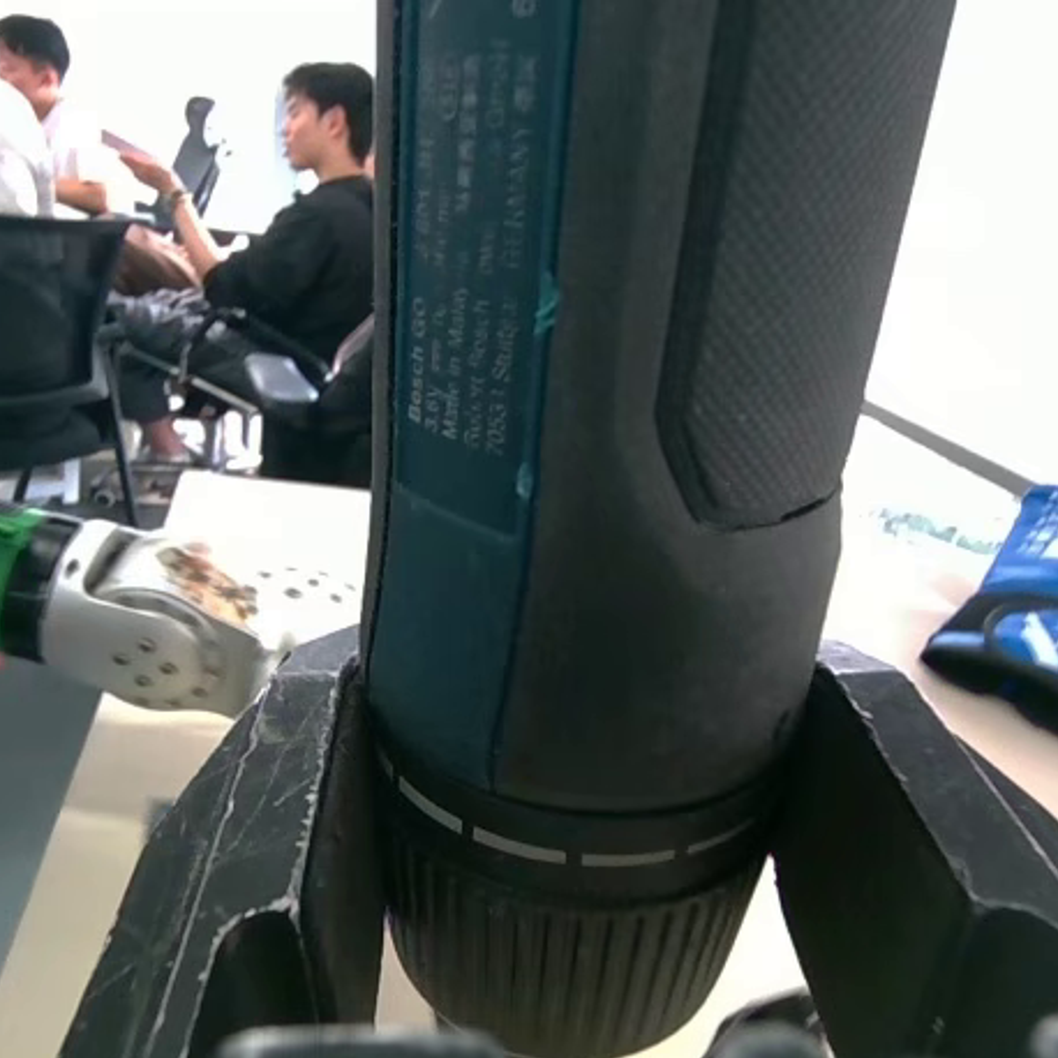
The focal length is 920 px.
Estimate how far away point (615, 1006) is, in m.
0.081
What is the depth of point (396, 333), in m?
0.062
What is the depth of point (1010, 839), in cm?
6.1
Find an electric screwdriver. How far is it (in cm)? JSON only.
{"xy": [645, 197], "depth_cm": 5.3}
